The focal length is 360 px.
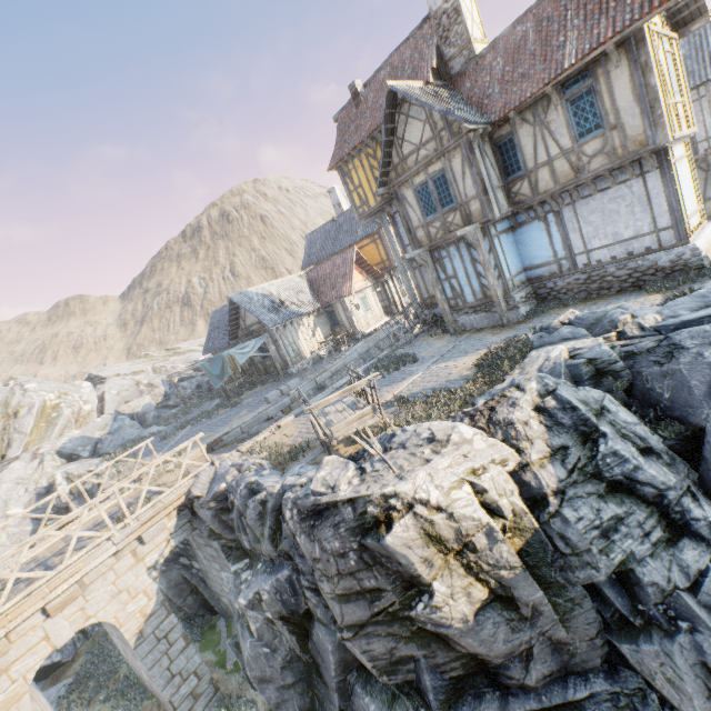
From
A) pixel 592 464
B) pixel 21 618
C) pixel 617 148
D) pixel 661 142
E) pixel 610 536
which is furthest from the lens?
pixel 617 148

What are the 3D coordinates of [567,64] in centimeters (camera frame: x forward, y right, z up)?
(1034, 615, 845)

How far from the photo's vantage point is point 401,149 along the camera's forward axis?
1441 cm

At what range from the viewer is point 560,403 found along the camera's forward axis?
7.05 meters

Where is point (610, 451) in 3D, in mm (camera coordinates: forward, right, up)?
(6488, 4653, -1754)

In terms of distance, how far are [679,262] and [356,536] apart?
12.5 m

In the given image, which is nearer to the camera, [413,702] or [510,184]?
[413,702]

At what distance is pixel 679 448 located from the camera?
6875 mm

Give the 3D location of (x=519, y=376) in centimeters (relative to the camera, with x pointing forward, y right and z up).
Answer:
(844, 389, -49)

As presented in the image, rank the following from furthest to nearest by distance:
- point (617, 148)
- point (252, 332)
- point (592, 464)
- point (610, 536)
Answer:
point (252, 332) > point (617, 148) > point (592, 464) > point (610, 536)

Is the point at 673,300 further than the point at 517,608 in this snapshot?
Yes

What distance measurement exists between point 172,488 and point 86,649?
13724 mm

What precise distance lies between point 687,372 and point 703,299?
285cm

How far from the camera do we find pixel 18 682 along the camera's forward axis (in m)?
7.83

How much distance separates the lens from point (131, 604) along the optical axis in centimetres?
962

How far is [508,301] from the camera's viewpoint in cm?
1399

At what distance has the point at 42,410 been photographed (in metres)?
25.1

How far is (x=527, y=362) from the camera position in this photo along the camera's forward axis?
362 inches

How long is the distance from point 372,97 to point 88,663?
28.5m

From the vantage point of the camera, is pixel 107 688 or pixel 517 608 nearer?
pixel 517 608

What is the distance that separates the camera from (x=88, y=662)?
15.2 meters

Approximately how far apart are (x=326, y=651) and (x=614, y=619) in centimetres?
571

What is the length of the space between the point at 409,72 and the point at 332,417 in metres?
15.3
